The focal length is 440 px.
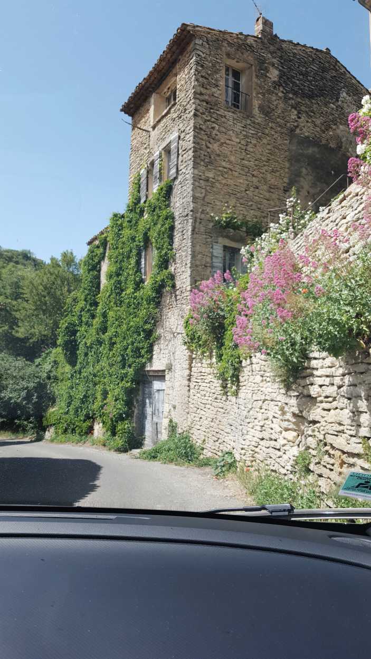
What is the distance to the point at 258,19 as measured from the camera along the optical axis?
1212 centimetres

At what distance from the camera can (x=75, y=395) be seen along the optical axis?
15852mm

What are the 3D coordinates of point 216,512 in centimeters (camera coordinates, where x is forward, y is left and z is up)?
(157, -11, -65)

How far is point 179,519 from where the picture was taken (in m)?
1.25

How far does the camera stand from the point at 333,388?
4.91 meters

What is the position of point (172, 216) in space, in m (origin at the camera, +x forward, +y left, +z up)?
(11.64, 0.35, 2.99)

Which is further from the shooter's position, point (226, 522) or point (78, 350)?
point (78, 350)

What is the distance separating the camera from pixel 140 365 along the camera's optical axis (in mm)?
12367

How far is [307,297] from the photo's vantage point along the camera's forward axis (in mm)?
5012

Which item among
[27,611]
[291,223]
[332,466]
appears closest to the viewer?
[27,611]

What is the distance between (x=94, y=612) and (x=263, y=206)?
11.9 m

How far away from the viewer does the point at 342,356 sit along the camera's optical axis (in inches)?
185

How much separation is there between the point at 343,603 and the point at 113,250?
1425 centimetres

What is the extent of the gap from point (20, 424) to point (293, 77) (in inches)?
627

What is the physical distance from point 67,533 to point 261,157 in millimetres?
12253

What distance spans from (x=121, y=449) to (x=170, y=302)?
14.1 feet

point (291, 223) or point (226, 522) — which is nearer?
point (226, 522)

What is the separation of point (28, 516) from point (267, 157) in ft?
40.5

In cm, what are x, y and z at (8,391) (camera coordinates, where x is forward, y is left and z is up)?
(1841, 741, -261)

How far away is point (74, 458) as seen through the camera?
31.8 ft

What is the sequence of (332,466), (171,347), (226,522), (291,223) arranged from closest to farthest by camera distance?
(226,522)
(332,466)
(291,223)
(171,347)

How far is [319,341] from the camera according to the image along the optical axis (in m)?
4.57
